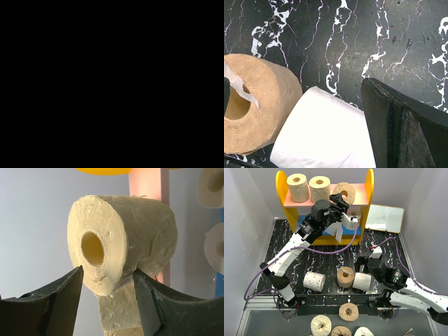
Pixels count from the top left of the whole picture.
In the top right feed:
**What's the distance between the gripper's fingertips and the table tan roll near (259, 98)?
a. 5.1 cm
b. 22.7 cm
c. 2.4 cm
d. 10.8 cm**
d

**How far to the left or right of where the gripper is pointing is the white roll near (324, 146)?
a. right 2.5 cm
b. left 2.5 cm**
a

